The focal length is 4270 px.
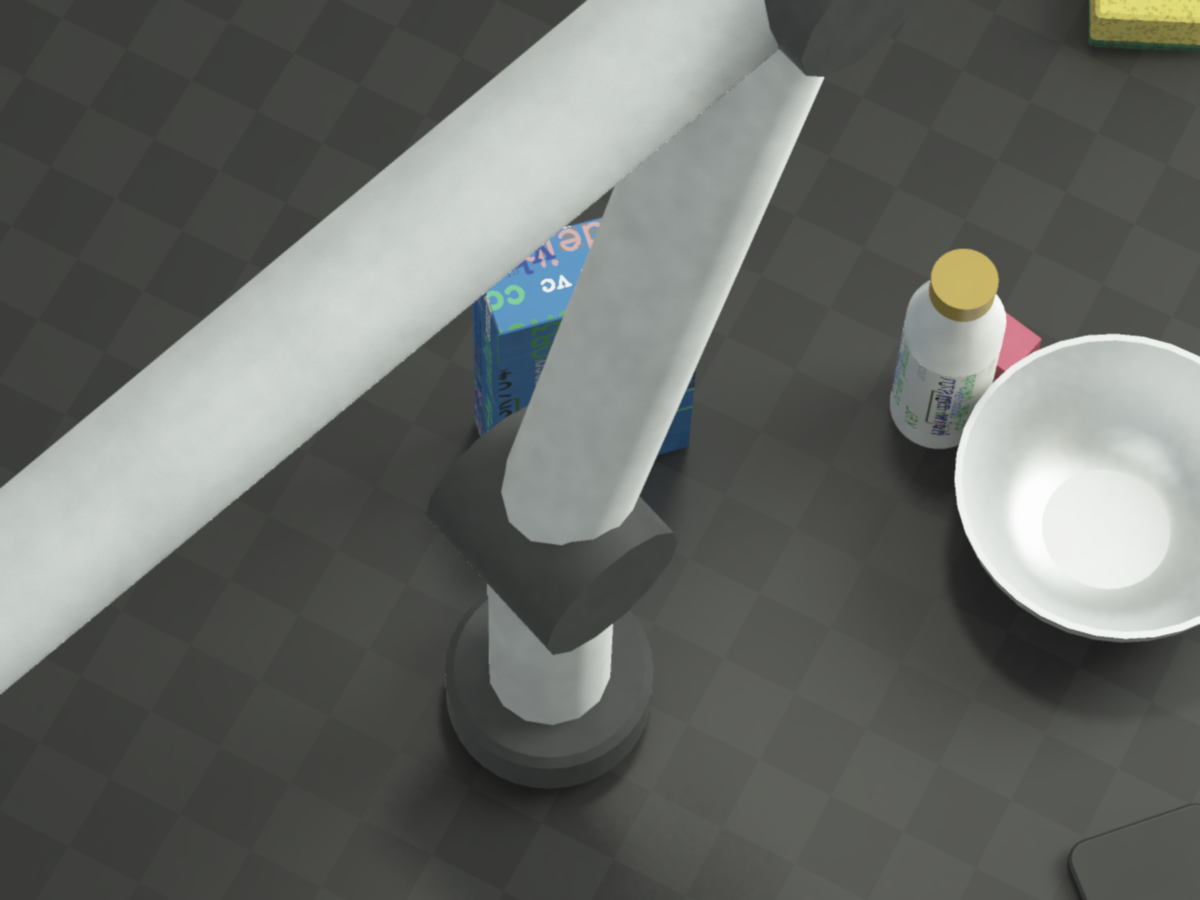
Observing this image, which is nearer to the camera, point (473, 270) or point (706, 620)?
point (473, 270)

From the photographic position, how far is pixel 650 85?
1.457 metres

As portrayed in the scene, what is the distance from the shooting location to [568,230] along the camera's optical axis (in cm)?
186.1

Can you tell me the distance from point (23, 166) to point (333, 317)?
0.643 metres

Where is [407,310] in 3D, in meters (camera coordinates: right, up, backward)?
(-0.066, 0.048, -1.467)

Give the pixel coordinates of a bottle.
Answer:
(948, 349)

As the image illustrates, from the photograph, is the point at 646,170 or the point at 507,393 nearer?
the point at 646,170

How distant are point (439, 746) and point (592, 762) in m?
0.077

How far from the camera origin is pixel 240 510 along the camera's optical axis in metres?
2.001

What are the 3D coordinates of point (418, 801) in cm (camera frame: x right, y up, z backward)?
(-8.3, -16.0, -194.4)

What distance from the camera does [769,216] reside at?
206.7cm

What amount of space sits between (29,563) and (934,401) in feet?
2.020

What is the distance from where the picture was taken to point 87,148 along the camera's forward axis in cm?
207.6

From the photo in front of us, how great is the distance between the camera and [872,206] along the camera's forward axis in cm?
207.1

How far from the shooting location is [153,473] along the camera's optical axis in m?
1.468

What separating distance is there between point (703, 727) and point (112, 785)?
27.1 centimetres

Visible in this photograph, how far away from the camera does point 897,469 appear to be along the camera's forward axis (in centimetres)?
201.5

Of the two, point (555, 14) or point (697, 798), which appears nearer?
point (697, 798)
